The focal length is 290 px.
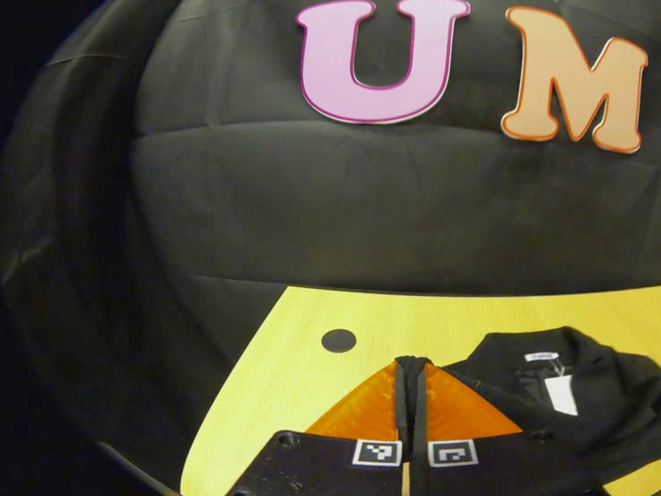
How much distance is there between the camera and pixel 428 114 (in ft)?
1.21

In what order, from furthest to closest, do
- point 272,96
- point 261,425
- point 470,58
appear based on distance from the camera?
point 272,96
point 470,58
point 261,425

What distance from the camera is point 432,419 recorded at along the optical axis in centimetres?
8.2

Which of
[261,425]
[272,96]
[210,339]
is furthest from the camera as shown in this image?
[210,339]

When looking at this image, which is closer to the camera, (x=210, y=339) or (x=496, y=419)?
(x=496, y=419)

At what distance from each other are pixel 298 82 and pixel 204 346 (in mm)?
795

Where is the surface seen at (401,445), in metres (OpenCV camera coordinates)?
(0.015, 0.069, 0.065)

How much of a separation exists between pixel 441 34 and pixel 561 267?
21.35 inches

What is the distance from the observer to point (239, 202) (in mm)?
525

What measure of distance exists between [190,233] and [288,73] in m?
0.42

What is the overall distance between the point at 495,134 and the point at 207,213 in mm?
560

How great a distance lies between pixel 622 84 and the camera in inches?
7.97

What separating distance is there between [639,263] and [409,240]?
553mm

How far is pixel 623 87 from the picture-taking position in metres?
0.20

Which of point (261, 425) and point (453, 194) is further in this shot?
point (453, 194)

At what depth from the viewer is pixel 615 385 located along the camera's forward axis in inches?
6.84

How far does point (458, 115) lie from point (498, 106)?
0.07m

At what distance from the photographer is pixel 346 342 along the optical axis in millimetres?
389

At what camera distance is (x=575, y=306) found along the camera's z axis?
37.4 cm

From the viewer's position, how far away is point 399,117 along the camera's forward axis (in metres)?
0.38

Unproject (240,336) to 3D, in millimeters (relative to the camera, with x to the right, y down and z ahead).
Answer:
(-250, 260, 697)

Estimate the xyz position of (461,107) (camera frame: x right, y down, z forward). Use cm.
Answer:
(18.5, -24.6, 34.7)

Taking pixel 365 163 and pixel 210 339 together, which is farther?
pixel 210 339
